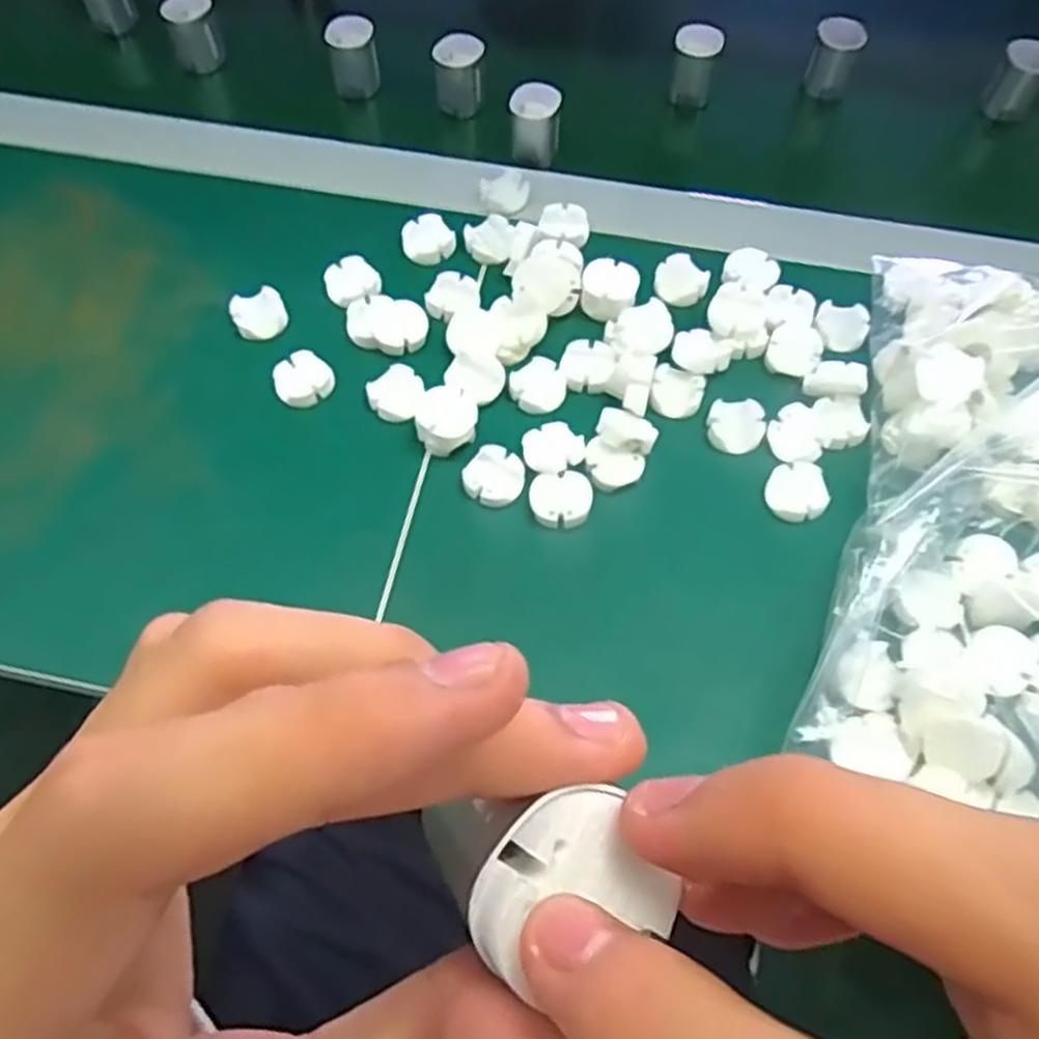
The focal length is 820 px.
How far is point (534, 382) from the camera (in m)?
0.400
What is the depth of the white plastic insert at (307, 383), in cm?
40.5
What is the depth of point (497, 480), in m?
0.376
